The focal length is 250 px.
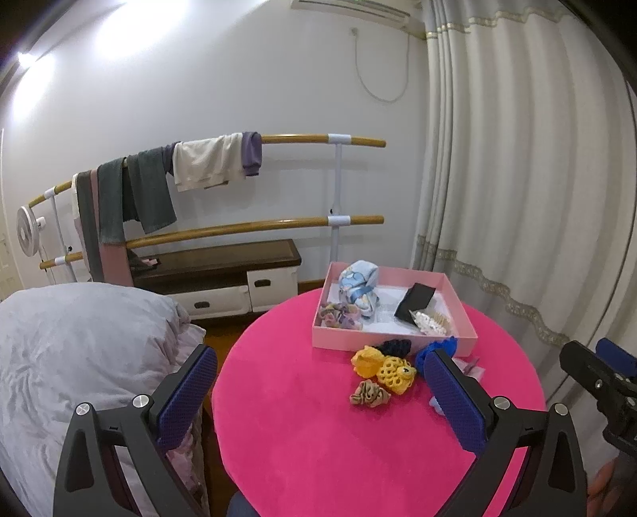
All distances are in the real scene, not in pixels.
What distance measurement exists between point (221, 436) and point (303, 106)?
161.3 cm

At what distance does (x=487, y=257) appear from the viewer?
1.162 m

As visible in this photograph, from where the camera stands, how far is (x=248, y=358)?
1.295 ft

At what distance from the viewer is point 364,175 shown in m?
1.607

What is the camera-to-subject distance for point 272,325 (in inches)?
18.58

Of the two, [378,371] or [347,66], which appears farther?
[347,66]

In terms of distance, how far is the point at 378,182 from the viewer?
5.441ft

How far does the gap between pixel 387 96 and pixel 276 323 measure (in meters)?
1.677

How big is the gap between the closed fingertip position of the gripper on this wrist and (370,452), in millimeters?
230

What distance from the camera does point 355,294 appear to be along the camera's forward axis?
0.506m

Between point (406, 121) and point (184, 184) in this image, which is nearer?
point (184, 184)

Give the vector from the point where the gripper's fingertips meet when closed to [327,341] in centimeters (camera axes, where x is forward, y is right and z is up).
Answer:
(28.5, 1.5, -7.3)

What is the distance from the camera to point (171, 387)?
0.235 ft

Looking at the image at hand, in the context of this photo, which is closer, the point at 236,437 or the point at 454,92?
the point at 236,437

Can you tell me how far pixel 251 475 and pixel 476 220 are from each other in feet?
4.949

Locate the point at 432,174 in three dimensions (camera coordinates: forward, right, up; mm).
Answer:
(1444, 771, 697)

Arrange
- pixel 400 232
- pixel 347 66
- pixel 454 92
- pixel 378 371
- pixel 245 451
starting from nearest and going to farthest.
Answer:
pixel 245 451
pixel 378 371
pixel 454 92
pixel 347 66
pixel 400 232

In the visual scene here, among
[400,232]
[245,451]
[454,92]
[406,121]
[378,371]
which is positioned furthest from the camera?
[400,232]

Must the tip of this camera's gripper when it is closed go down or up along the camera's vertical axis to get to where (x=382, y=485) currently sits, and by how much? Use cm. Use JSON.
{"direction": "down", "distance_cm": 20.9}

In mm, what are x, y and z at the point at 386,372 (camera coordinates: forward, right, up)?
(342, 102, -141)

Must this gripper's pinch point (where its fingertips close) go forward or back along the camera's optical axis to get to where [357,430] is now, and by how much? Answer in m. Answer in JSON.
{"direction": "forward", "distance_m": 0.150}

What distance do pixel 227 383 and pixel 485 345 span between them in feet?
1.578

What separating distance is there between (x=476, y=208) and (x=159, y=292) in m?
1.911

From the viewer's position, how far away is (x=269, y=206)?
1.556 metres

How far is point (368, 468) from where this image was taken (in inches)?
9.09

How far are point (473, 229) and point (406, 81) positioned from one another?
116.0cm

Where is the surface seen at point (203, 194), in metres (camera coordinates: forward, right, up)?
(1.398, -0.730, 0.531)
